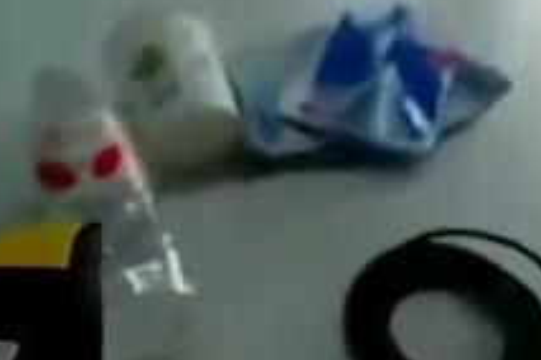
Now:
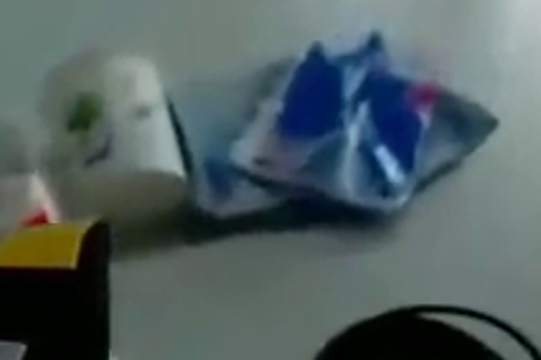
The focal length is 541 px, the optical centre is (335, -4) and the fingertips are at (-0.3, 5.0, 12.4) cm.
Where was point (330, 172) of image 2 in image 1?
[365, 119]
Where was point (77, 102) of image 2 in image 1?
[142, 53]
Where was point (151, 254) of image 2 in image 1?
[210, 187]
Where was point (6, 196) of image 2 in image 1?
[81, 131]
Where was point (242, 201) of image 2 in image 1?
[288, 143]
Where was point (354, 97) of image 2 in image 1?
[383, 58]
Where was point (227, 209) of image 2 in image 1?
[276, 149]
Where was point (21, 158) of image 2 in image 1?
[89, 104]
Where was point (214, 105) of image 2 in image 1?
[258, 63]
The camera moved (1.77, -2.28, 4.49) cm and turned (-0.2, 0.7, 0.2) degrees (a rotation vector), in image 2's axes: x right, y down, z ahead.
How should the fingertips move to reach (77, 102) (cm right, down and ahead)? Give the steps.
Same point in image 1: (142, 53)
Lens distortion: too large to triangulate
Estimated depth ≈ 25.1 cm
Right of the camera ≈ -13.2 cm
Down from the camera ≈ 5.5 cm
From the fingertips = (right, down, depth) − fingertips = (-13.2, 5.5, 25.1) − (-0.3, 5.0, 12.4) = (-12.9, 0.5, 12.7) cm
Between the fingers? no
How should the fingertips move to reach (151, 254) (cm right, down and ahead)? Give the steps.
Same point in image 1: (210, 187)
Lens distortion: too large to triangulate
Estimated depth ≈ 24.2 cm
Right of the camera ≈ -9.4 cm
Down from the camera ≈ 13.2 cm
From the fingertips = (right, down, depth) − fingertips = (-9.4, 13.2, 24.2) − (-0.3, 5.0, 12.4) = (-9.1, 8.2, 11.8) cm
Between the fingers? no
